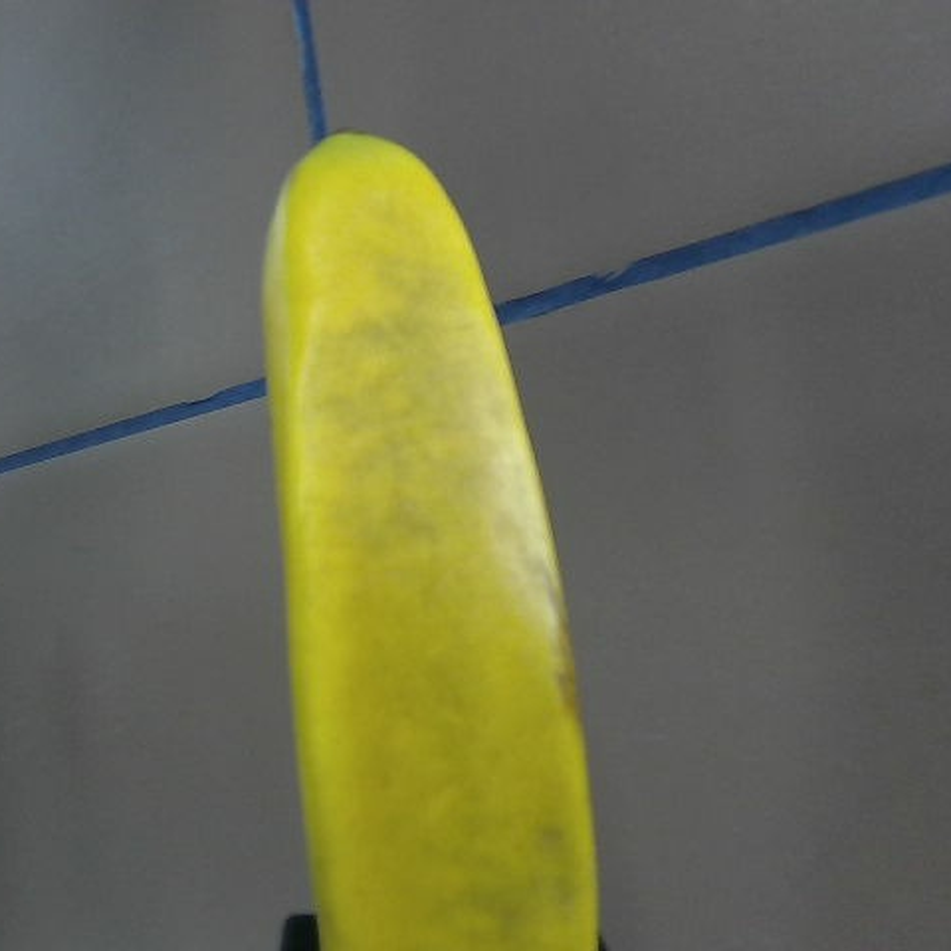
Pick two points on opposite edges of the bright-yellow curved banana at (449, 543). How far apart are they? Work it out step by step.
True size: about 3.6 cm
Endpoints: (285, 559), (550, 534)
Size in the image = sqrt((550 - 285)^2 + (559 - 534)^2) = 266 px
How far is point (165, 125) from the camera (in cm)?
52.9
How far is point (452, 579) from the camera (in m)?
0.116
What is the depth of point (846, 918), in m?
0.315
